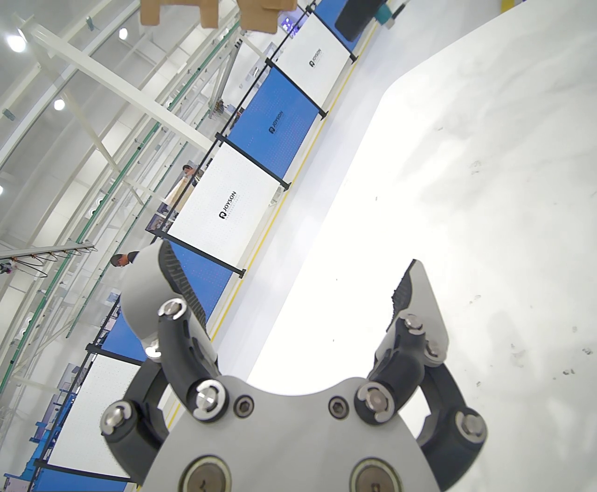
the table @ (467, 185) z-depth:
0.29 m.
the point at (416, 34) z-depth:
2.29 m.
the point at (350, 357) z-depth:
0.31 m.
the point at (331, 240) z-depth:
0.49 m.
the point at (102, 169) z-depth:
4.29 m.
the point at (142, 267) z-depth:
0.09 m.
